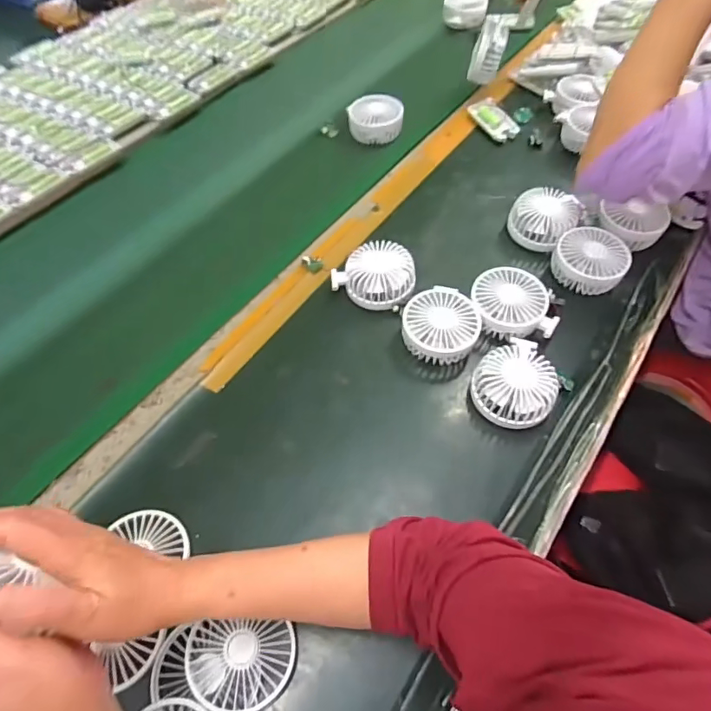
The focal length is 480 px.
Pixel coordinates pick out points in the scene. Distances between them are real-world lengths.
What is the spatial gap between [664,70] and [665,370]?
62.0 centimetres

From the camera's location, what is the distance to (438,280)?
618mm

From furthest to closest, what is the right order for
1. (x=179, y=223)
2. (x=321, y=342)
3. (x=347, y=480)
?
(x=179, y=223) > (x=321, y=342) > (x=347, y=480)

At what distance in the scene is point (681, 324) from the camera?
780 millimetres

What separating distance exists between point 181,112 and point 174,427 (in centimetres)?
63.5

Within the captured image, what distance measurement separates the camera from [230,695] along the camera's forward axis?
384 millimetres

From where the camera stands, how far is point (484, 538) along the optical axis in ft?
1.218

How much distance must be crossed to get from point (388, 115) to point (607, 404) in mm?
566

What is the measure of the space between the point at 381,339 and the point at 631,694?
1.437ft

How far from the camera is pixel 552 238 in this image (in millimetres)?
639

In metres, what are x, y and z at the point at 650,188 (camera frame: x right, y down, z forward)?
(0.319, -0.180, 0.519)

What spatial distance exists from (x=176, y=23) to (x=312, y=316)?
863 mm

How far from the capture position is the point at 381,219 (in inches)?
27.29

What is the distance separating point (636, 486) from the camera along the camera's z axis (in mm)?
728

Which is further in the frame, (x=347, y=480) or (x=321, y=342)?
(x=321, y=342)

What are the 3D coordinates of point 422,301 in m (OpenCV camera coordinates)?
(0.080, -0.065, 0.573)

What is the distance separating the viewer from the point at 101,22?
1061 millimetres

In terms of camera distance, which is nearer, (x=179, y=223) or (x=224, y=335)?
(x=224, y=335)

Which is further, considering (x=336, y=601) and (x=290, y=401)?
(x=290, y=401)

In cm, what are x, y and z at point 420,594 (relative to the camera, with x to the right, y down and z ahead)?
(4.8, 17.9, 36.0)

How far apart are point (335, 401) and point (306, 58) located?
2.674 ft

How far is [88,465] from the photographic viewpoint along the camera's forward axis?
0.508 metres

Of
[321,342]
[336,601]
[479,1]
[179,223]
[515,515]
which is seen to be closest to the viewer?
[336,601]
